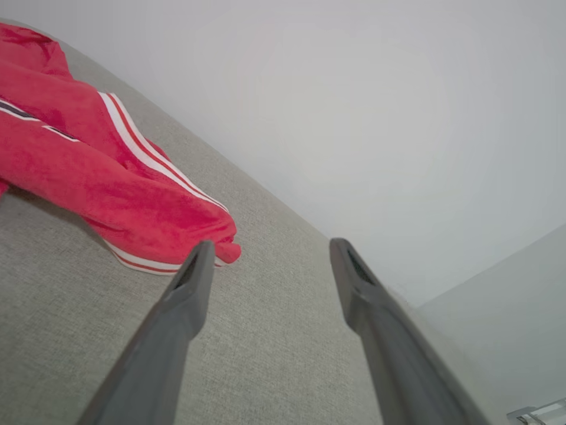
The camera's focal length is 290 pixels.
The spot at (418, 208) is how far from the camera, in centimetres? Around 63.4 centimetres.
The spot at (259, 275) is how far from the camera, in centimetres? Around 28.7 centimetres.
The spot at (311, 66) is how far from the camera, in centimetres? Around 47.3 centimetres.
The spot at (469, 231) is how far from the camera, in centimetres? Around 67.4 centimetres.
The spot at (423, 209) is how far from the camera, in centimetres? Around 63.6 centimetres.
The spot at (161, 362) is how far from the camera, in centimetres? Around 6.6 centimetres.
